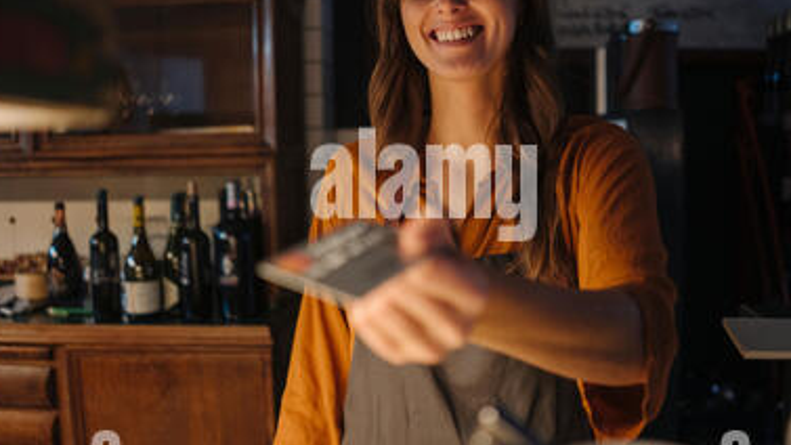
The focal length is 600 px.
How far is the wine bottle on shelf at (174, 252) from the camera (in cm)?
187.4
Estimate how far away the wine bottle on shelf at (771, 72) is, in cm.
224.0
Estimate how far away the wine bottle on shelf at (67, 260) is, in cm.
200.0
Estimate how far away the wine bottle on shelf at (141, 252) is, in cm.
177.2
